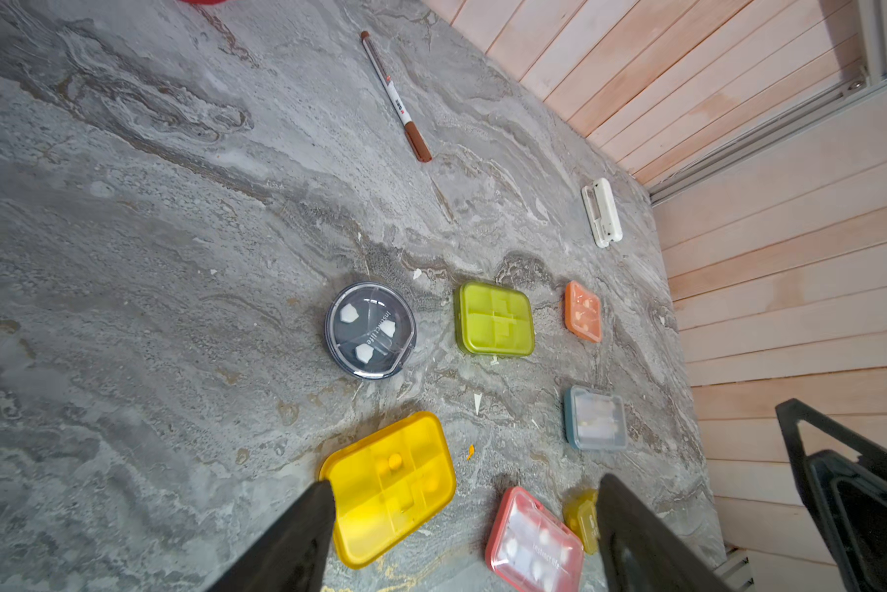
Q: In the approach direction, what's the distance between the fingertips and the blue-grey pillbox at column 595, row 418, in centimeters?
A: 23.1
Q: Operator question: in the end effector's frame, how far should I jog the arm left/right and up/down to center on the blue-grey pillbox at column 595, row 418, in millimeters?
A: 155 right / 205 down
